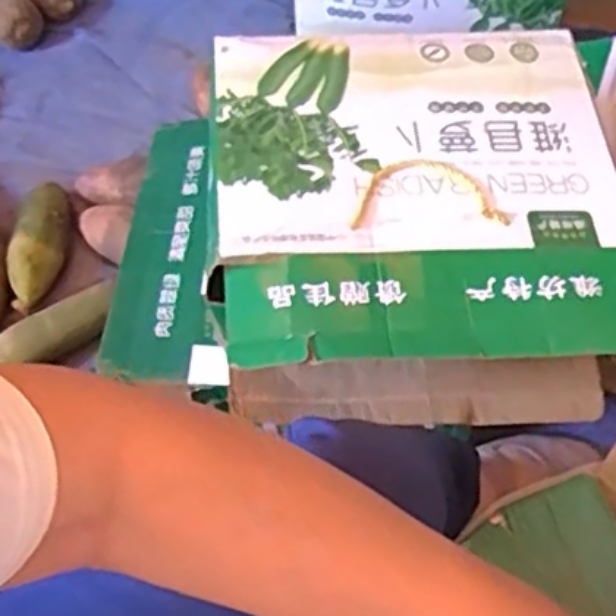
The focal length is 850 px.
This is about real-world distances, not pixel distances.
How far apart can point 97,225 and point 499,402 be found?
1.755ft

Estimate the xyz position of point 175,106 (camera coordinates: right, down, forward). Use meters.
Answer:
(-0.191, -0.290, 1.219)

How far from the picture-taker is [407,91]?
30.37 inches

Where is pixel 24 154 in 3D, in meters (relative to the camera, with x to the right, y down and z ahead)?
(-0.385, -0.208, 1.147)

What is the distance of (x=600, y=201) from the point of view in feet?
2.382

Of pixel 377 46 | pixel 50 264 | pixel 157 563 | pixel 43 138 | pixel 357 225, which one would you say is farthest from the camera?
pixel 43 138

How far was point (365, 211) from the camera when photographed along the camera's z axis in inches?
27.78

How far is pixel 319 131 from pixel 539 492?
0.377 m

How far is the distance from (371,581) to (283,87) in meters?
0.541

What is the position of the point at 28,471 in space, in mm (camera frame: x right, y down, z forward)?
(-88, 51, 267)

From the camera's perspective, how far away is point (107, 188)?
3.427ft

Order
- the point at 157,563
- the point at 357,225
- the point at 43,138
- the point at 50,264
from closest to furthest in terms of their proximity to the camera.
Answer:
the point at 157,563
the point at 357,225
the point at 50,264
the point at 43,138

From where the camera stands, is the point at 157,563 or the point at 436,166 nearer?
the point at 157,563

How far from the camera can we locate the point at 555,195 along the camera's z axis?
0.726m

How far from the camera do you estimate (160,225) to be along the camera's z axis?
89.7 cm

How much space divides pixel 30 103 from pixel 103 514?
1.020 m

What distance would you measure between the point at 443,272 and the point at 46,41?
34.11 inches

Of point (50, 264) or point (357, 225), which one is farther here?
point (50, 264)

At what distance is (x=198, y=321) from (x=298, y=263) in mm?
200

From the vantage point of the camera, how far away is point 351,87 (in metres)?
0.772

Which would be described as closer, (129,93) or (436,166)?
(436,166)

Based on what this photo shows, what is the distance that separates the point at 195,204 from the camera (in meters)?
0.910

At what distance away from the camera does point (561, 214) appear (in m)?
0.716
